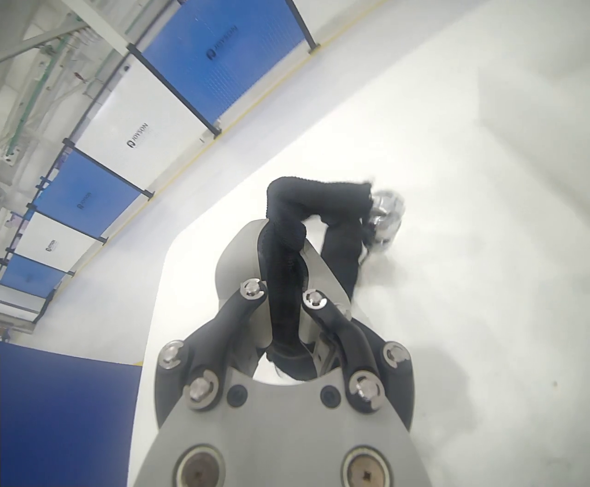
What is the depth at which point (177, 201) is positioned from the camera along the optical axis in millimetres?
2444

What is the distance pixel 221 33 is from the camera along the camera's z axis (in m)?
2.040

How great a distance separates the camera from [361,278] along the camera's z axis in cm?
17.9

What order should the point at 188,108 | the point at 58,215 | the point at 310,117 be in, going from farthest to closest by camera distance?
the point at 58,215 > the point at 188,108 > the point at 310,117

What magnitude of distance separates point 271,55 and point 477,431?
3.028 meters

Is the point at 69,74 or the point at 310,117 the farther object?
the point at 69,74

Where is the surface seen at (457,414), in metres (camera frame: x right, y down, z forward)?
(0.091, 0.091, 0.108)

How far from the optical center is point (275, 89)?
2359 mm

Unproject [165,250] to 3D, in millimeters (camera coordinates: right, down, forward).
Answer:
(-1105, 62, 2000)

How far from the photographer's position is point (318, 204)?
0.103 meters

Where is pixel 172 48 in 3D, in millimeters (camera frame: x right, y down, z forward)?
(-1134, -1937, 2055)

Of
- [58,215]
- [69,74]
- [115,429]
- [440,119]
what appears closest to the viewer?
[440,119]

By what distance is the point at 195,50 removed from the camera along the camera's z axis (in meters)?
2.104

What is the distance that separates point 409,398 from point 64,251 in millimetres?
5225

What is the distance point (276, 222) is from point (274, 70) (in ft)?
9.762

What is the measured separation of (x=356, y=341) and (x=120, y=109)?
10.927 feet

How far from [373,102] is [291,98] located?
82.14 inches

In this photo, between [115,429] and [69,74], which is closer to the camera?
[115,429]

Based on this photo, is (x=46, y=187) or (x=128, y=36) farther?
(x=46, y=187)

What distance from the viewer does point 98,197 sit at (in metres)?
3.048

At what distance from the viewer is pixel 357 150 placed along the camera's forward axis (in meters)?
0.255

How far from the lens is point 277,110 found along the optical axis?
2.052 metres

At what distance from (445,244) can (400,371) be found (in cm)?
12.5
